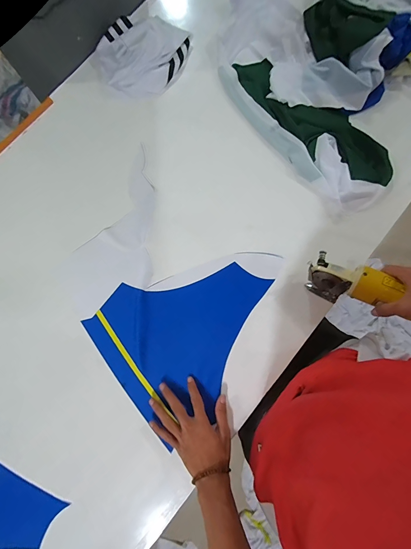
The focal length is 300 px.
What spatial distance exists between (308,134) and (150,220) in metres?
0.38

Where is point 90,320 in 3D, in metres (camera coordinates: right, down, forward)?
(-0.227, 0.092, 0.591)

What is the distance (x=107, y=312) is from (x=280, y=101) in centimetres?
58.6

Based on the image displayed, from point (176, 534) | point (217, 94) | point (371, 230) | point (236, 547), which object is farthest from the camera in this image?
point (176, 534)

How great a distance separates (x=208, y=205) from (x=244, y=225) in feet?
0.30

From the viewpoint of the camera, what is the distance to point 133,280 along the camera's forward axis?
1.987ft

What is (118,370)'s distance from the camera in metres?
0.57

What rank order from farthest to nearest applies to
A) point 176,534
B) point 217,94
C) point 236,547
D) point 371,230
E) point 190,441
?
point 176,534 > point 217,94 > point 371,230 > point 190,441 > point 236,547

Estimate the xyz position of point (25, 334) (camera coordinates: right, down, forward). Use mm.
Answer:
(-421, 141, 699)

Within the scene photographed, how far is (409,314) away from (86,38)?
85.2 centimetres

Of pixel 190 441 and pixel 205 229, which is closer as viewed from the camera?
pixel 190 441

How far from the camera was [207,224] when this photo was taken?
64.8 cm

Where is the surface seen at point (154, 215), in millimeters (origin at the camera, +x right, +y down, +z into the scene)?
(-110, -126, 640)

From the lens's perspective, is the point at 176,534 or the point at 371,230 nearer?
the point at 371,230

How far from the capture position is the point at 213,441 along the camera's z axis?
50.7 cm

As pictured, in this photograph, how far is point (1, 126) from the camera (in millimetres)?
1184

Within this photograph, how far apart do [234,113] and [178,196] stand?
0.754 feet

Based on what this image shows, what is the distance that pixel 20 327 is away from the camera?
0.70m

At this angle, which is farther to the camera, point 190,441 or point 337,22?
point 337,22

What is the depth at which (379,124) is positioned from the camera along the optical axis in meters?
0.65

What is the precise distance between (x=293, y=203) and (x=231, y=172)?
6.04 inches

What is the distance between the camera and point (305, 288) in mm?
597

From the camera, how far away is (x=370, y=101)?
0.66m
